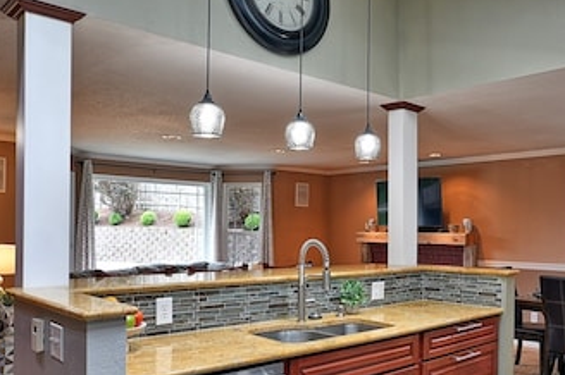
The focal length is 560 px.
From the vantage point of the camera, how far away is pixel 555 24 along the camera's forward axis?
119 inches

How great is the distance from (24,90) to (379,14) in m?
2.26

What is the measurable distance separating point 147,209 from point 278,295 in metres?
5.37

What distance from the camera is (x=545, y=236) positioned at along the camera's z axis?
6100 millimetres

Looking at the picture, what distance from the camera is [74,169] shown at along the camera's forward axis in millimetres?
7426

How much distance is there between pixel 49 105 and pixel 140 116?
2.33 metres

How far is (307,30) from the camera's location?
10.9 feet

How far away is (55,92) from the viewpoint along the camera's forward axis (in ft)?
8.21

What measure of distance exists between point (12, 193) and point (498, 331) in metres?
5.16

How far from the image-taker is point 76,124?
5.28 m

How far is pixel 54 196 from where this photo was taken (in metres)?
2.44

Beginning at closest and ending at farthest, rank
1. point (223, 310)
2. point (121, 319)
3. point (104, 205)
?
point (121, 319) → point (223, 310) → point (104, 205)

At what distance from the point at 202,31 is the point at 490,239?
5.03 metres

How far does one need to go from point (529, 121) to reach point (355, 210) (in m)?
4.32

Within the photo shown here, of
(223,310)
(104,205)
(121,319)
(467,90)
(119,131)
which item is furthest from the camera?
(104,205)

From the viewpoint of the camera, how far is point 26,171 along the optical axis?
2.40 metres

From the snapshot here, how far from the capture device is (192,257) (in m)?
8.49

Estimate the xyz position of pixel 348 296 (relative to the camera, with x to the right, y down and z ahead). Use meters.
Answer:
(0.39, 0.63, 3.15)

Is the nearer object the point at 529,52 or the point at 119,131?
the point at 529,52

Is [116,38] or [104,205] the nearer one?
[116,38]

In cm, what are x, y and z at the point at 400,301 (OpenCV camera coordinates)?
(80, 78, 365)

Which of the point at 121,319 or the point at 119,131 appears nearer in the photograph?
the point at 121,319

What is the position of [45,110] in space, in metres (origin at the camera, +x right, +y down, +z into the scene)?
(-0.95, -0.30, 2.47)
